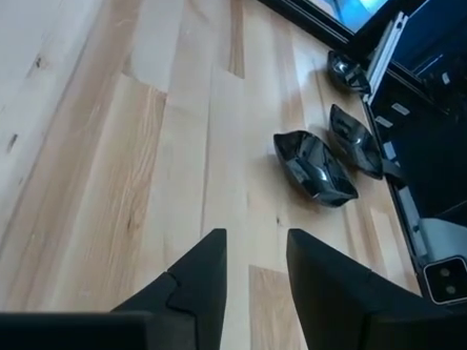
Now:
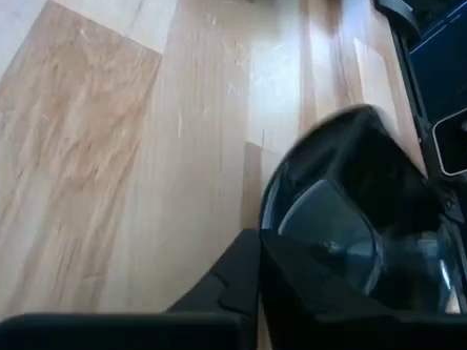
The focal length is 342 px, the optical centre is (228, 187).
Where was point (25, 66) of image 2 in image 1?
[254, 309]
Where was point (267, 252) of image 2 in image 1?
on the gripper
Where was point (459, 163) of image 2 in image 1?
[442, 296]
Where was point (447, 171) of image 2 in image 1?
[436, 301]
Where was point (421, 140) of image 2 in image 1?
[417, 274]
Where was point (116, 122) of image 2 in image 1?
[289, 326]
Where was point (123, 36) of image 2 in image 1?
[277, 272]
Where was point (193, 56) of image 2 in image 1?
hidden
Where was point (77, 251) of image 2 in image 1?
out of view
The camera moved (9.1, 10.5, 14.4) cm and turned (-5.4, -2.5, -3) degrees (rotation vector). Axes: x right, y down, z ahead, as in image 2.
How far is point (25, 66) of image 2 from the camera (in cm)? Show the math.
Same point in image 1: (254, 309)
Lens distortion: small
With the camera's turn undone = (254, 309) rotated by (5.4, 2.5, 3) degrees = (263, 276)
Shift in x = 263 - 25 = 238 px
Pixels from centre = 263 - 228 = 35 px
Depth = (focal length · move right - pixels from centre · move ahead) / shift = (342 · 9.1 - 35 · 14.4) / 238 = (3112.2 - 504) / 238 = 2608.2 / 238 = 11.0 cm
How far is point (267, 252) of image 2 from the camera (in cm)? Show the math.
Same point in image 1: it moves with the camera, so can't triangulate
Estimated depth ≈ 8.7 cm
